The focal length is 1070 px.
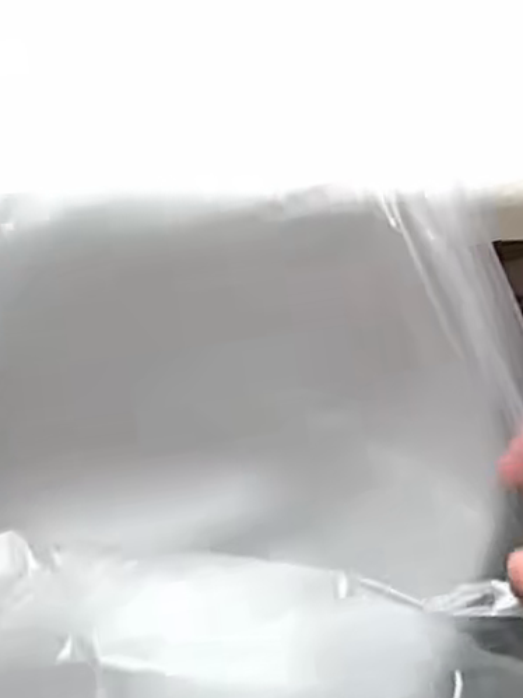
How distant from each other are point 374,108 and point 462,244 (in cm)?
8.0

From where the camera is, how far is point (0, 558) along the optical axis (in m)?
0.340

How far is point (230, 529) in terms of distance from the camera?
0.410m

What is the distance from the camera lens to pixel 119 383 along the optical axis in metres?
0.383

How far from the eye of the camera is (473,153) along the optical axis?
37.5cm

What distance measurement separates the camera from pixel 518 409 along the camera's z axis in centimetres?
33.8

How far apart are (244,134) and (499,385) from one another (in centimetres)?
13.3

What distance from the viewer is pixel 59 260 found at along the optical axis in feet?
1.175

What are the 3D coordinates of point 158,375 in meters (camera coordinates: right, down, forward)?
(-0.036, 0.009, 0.384)

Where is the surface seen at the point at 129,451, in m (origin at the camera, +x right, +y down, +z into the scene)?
(-0.047, 0.037, 0.395)

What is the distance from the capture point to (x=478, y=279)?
1.093ft

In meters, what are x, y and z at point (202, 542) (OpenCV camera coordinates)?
(-0.022, 0.072, 0.411)

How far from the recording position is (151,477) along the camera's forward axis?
0.400m

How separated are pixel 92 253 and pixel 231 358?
0.061 metres

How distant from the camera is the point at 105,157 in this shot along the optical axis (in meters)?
0.378
